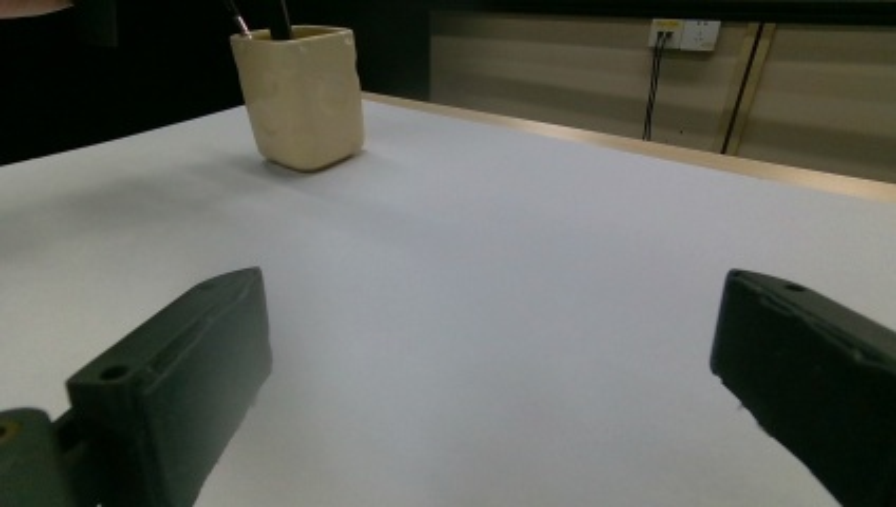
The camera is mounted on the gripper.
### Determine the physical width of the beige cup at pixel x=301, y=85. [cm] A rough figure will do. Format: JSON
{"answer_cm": 10}

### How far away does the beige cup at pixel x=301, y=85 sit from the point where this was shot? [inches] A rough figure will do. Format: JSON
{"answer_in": 14}

